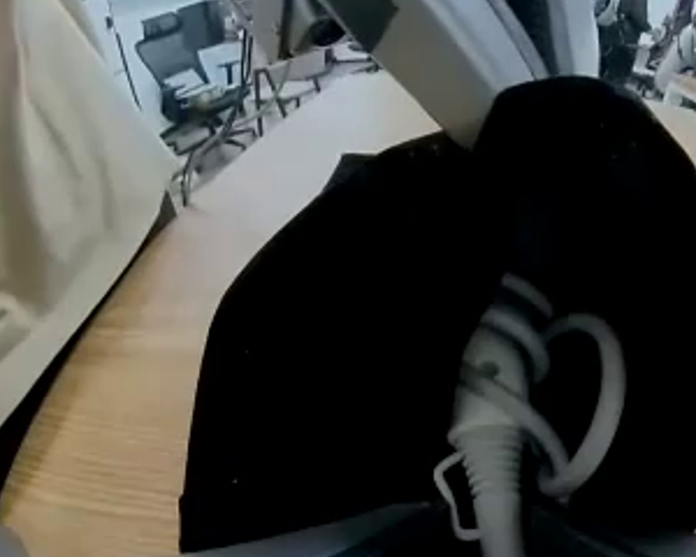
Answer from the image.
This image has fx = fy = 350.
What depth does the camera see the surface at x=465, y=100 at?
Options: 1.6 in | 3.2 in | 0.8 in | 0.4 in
3.2 in
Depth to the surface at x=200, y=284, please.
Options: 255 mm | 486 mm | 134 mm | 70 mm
255 mm
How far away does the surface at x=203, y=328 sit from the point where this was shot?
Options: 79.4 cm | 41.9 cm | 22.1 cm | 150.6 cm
22.1 cm
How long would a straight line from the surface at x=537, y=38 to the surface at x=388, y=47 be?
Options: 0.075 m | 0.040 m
0.040 m
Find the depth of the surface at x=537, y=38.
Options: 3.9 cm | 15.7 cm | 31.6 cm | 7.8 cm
7.8 cm
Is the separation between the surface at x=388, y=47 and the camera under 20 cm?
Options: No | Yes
Yes
